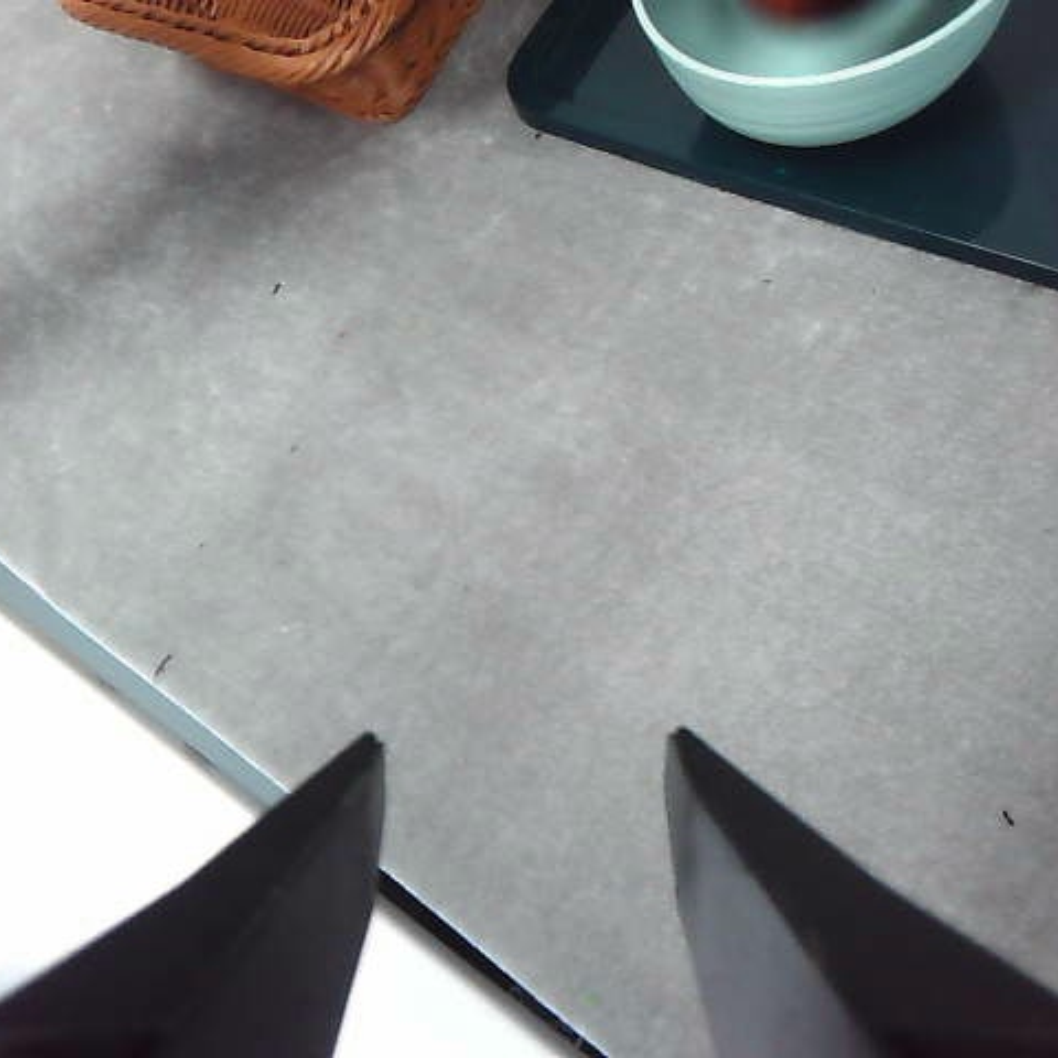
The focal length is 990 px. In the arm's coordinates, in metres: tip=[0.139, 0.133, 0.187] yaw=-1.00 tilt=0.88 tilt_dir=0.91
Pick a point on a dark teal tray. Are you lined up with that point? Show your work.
Dark teal tray: pixel (1054, 170)
Going straight down, the gripper lands at: (757, 895)
Error right in the picture ≈ 0.112 m
Error up in the picture ≈ 0.207 m
Picture right, in the arm's axes = (cos(yaw), sin(yaw)) = (cos(-1.00), sin(-1.00)) = (0.540, -0.841)
Picture up, in the arm's axes = (-sin(yaw), cos(yaw)) = (0.841, 0.540)
Move = error right · picture right + error up · picture up = 0.112 · (0.540, -0.841) + 0.207 · (0.841, 0.540) = (0.235, 0.018) m
Target = tip + move = (0.139, 0.133) + (0.235, 0.018) = (0.374, 0.151) m
Distance to move = √(0.235² + 0.018²) = 0.236 m
Lined up (within 0.02 m)? 0.236 ≥ 0.02, so no
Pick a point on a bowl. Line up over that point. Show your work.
Bowl: pixel (814, 82)
Going straight down, the gripper lands at: (757, 895)
Error right in the picture ≈ 0.046 m
Error up in the picture ≈ 0.207 m
Picture right, in the arm's axes = (cos(yaw), sin(yaw)) = (cos(-1.00), sin(-1.00)) = (0.540, -0.841)
Picture up, in the arm's axes = (-sin(yaw), cos(yaw)) = (0.841, 0.540)
Move = error right · picture right + error up · picture up = 0.046 · (0.540, -0.841) + 0.207 · (0.841, 0.540) = (0.199, 0.073) m
Target = tip + move = (0.139, 0.133) + (0.199, 0.073) = (0.338, 0.206) m
Distance to move = √(0.199² + 0.073²) = 0.212 m
Already lined up (within 0.02 m)? 0.212 ≥ 0.02, so no
